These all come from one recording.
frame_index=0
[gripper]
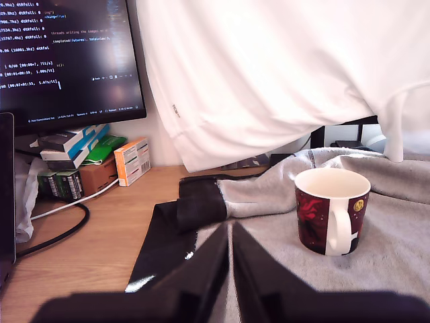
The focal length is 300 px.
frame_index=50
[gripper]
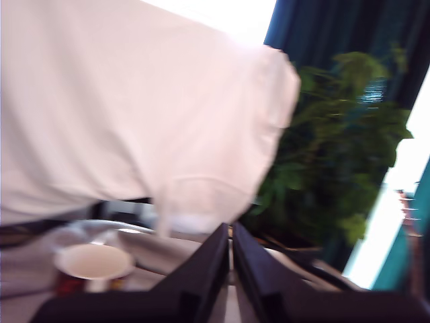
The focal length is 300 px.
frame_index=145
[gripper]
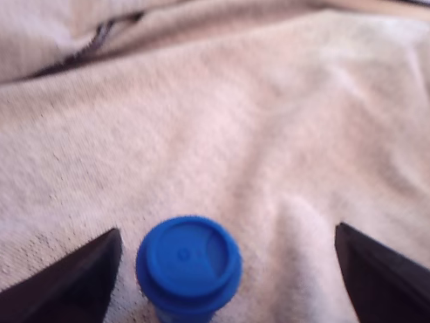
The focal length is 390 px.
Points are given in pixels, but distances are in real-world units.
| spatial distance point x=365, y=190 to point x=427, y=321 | 12.8 cm |
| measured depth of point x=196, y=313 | 11.9 cm |
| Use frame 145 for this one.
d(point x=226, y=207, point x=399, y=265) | 9.8 cm |
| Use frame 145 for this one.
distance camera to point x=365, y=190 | 20.7 cm |
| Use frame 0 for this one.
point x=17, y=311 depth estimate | 31.8 cm |
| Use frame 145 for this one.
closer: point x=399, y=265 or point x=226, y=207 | Point x=399, y=265 |
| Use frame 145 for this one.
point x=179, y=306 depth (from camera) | 11.9 cm |
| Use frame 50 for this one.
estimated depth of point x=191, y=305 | 6.6 cm |
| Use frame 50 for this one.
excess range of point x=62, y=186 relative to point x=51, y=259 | 6.2 cm |
